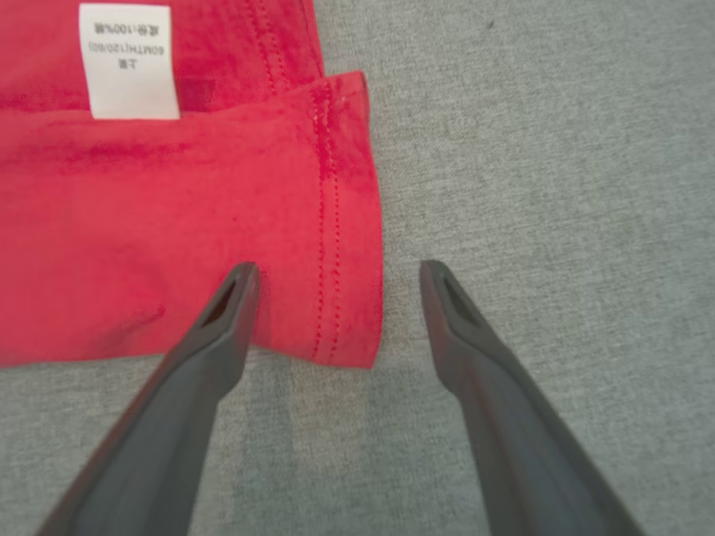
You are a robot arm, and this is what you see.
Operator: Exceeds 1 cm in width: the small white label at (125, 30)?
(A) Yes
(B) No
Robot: A
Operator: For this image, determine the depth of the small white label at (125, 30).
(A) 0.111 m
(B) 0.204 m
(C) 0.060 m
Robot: A
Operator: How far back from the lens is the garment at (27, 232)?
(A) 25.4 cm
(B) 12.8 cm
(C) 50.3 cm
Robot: B
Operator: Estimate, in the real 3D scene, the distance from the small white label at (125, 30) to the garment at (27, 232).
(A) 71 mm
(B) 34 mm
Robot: A
